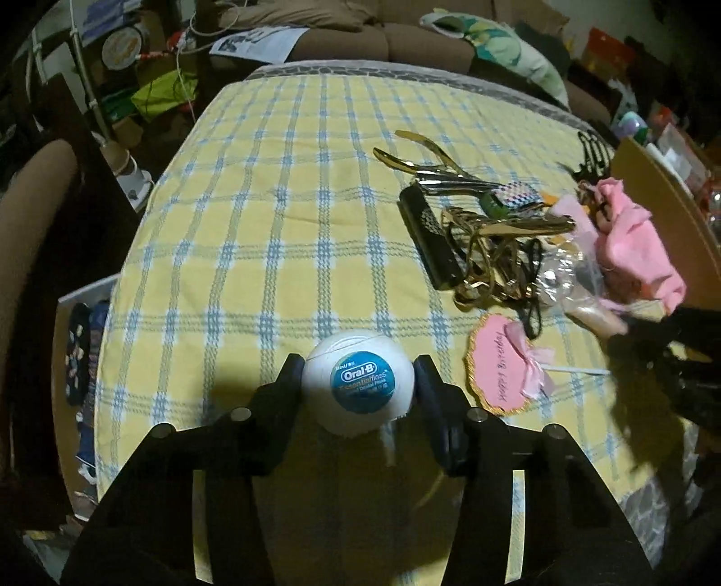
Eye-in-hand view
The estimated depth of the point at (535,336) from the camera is 13.7 cm.
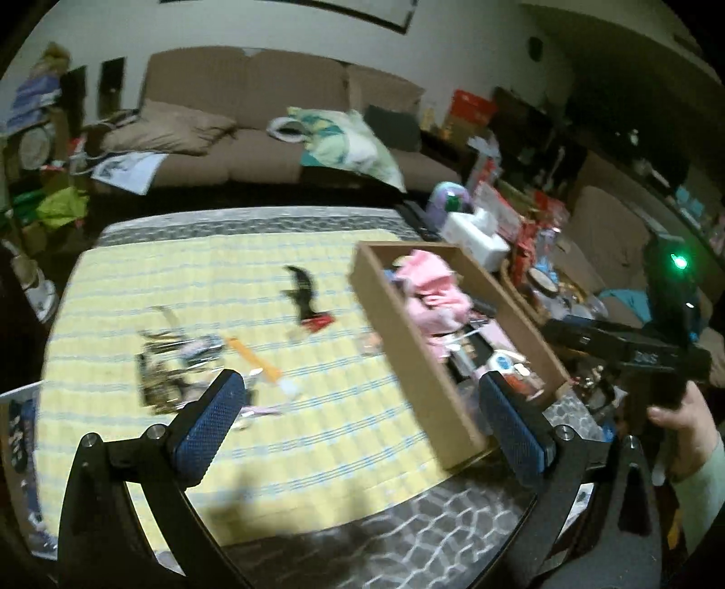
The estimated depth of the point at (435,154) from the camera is 159.3 cm.
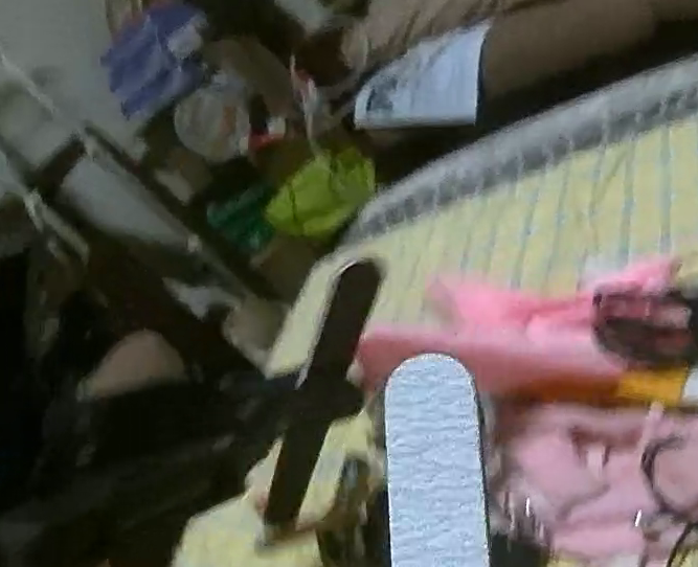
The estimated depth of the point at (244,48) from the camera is 182.6 cm.
